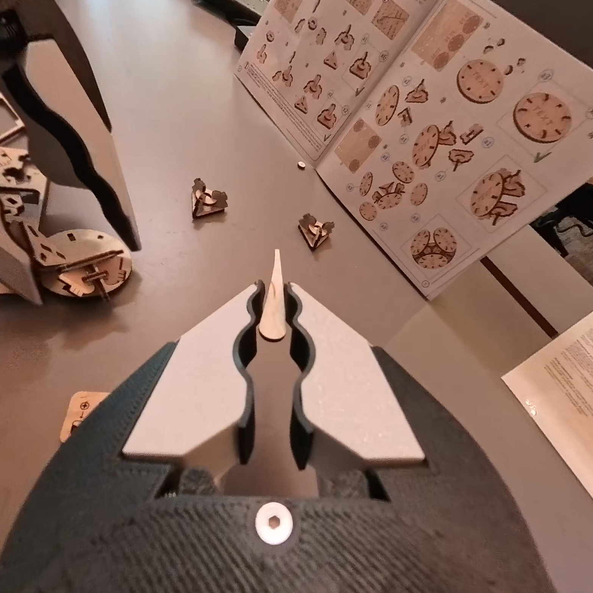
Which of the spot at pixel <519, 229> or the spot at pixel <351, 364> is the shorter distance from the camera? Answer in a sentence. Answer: Looking at the spot at pixel <519, 229> and the spot at pixel <351, 364>, the camera sits closer to the spot at pixel <351, 364>.
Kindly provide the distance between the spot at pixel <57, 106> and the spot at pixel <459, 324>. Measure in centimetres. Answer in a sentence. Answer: The real-world distance between the spot at pixel <57, 106> and the spot at pixel <459, 324> is approximately 32.5 cm.
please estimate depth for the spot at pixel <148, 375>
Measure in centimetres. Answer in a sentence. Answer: Seen from the camera, the spot at pixel <148, 375> lies at a depth of 7.9 cm.
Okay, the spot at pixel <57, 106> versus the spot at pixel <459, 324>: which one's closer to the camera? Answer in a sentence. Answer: Out of the spot at pixel <57, 106> and the spot at pixel <459, 324>, closest to the camera is the spot at pixel <57, 106>.
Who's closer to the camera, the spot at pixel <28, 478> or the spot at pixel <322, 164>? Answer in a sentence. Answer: Between the spot at pixel <28, 478> and the spot at pixel <322, 164>, the one more in the foreground is the spot at pixel <28, 478>.
